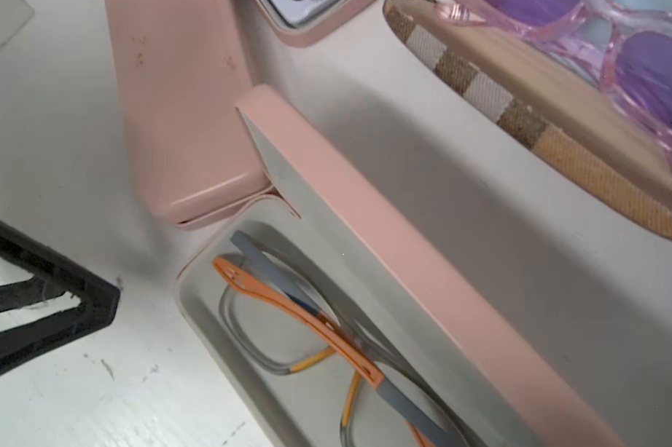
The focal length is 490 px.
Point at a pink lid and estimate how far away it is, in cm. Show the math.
Position in the image: (176, 38)
Edges: (117, 83), (247, 61)
Apparent size = √((247 - 117)² + (83 - 61)²) = 132 px
True size ≈ 6.9 cm
Distance from the camera = focal length × true size / apparent size = 490 × 6.9 / 132 = 25.6 cm
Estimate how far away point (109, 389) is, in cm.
23.3
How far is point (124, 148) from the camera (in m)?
0.27
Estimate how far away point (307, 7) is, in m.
0.27
